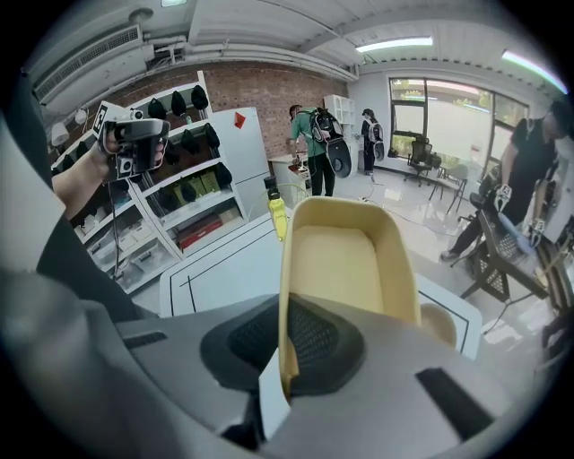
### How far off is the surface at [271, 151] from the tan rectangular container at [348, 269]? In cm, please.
Best guess: 260.7cm.

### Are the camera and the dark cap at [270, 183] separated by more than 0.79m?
No.

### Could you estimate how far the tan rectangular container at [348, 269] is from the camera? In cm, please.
I'd estimate 12.0cm.

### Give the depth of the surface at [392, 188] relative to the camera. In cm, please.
The surface at [392, 188] sits about 225.5cm away.

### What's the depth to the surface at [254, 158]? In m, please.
Depth: 1.571m.

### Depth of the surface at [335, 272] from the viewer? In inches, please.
Its depth is about 4.7in.

